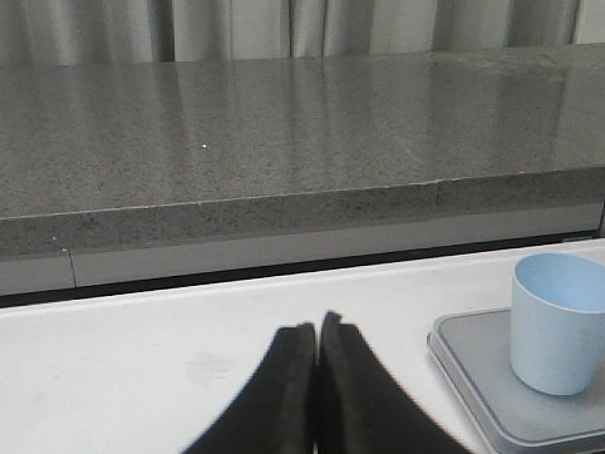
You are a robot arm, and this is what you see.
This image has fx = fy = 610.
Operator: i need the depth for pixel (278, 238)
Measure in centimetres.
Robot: 64.5 cm
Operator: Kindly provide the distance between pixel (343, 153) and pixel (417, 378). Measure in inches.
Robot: 11.6 in
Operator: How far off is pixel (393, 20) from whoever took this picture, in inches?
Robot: 48.6 in
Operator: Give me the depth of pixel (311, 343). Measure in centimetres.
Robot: 11.6 cm
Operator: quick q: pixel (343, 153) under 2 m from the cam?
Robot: yes
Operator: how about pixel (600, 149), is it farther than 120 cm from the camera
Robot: no
